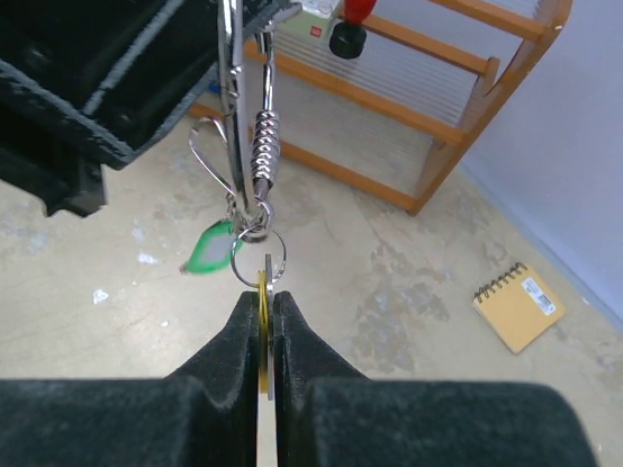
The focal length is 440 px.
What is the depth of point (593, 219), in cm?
56.9
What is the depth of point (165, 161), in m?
0.610
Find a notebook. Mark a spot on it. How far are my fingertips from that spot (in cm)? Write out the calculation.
Where the fingertips would meet: at (267, 299), depth ≈ 15.0 cm
Notebook: at (518, 305), depth ≈ 56.2 cm
Ahead = object depth - fingertip depth = 56.2 - 15.0 = 41.2 cm
Right of the fingertips ≈ 31.9 cm
Down from the fingertips ≈ 5.2 cm
Distance = √(ahead² + right² + down²) = √(41.2² + 31.9² + 5.2²) = 52.4 cm
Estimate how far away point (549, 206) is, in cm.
61.0
